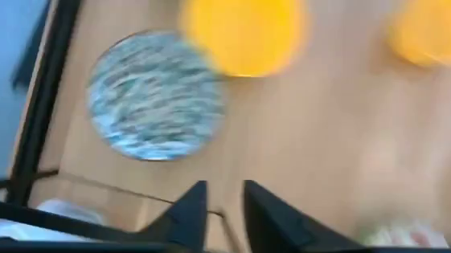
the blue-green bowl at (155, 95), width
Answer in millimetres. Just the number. 119
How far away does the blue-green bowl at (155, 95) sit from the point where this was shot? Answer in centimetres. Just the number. 25.9
